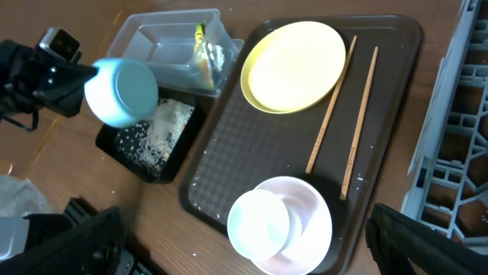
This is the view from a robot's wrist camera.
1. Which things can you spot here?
Dark tray, yellow dish, pinkish-white dishes, two thin sticks, pale blue dish, plastic containers, white rack, black grippers
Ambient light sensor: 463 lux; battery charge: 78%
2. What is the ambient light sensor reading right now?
463 lux
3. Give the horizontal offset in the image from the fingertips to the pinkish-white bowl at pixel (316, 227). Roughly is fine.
89 millimeters to the right
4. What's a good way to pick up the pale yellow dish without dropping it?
Grip it firmly by the rim
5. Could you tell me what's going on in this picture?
Black grippers reach over a wooden surface with a dark tray of dishes and two thin sticks, next to plastic containers and a white rack.
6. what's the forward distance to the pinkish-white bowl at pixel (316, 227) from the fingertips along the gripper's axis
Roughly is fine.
about 155 millimeters
